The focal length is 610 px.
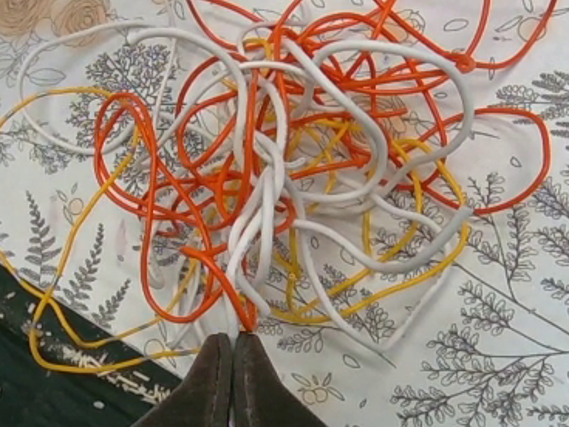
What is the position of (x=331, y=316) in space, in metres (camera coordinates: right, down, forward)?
(0.016, 0.034, 0.201)

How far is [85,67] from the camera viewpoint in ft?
0.901

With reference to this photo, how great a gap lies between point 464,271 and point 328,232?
47 millimetres

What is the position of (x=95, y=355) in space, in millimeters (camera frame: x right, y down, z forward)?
(-77, 58, 239)

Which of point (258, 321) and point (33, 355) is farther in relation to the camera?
point (33, 355)

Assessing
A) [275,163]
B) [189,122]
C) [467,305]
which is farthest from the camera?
[189,122]

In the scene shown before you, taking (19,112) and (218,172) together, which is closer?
(218,172)

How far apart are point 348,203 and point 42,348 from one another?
142 mm

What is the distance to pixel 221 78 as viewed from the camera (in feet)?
0.807

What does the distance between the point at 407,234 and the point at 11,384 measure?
0.175m

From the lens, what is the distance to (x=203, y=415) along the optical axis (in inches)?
3.53

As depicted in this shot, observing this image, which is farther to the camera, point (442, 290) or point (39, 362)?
point (39, 362)

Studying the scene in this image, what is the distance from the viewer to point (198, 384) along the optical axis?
0.342 feet

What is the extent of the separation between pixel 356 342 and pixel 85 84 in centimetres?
16.5

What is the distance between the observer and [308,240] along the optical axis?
0.223 meters

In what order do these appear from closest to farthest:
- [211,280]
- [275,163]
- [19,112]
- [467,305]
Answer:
[275,163] → [467,305] → [211,280] → [19,112]

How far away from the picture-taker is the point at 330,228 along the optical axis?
0.685 feet

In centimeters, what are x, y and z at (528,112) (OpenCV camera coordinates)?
(8.2, -3.4, 21.4)

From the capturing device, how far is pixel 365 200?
8.60 inches

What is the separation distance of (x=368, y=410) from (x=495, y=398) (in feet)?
0.132

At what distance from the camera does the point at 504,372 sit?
0.194 meters

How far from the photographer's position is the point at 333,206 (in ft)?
0.722

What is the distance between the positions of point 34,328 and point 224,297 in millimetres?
104
